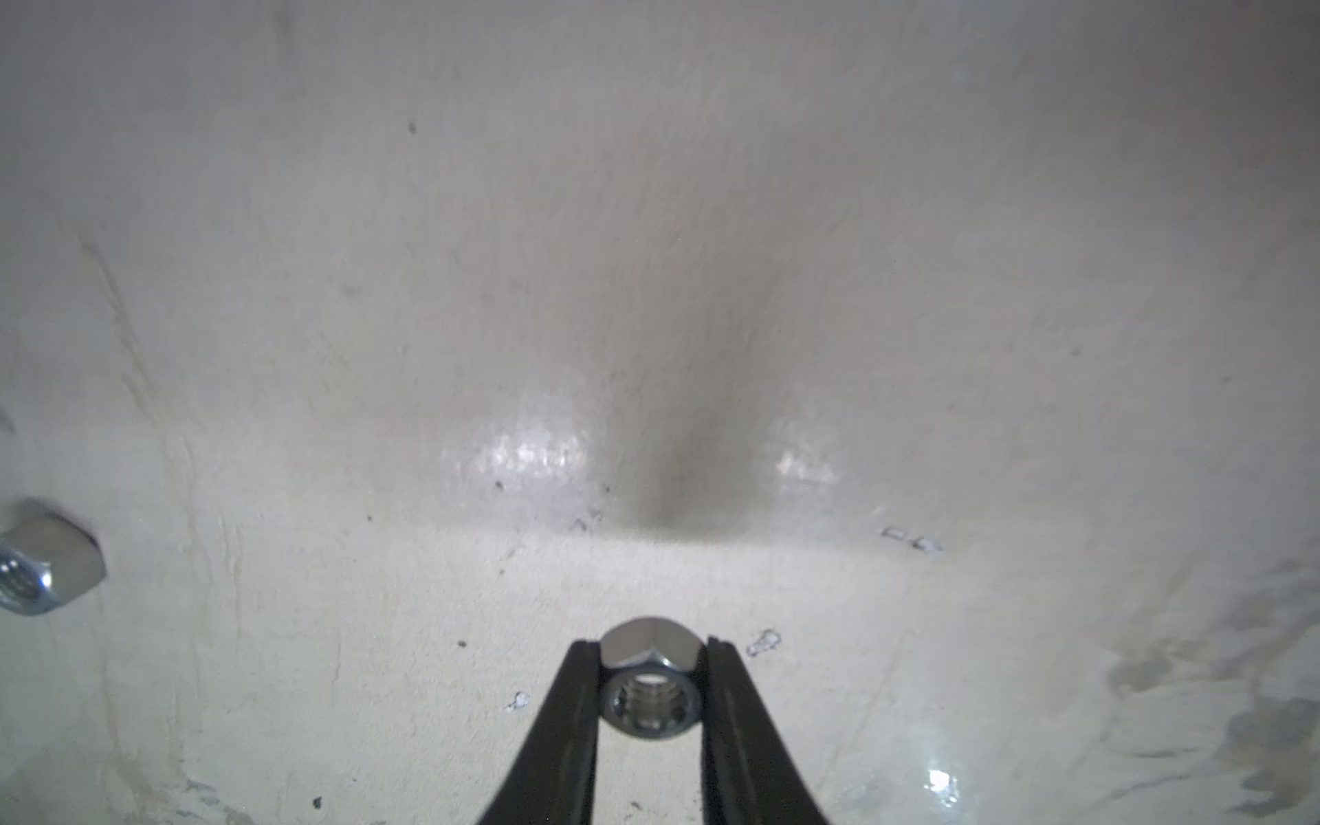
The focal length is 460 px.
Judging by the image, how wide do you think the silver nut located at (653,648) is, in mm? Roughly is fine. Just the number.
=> 16
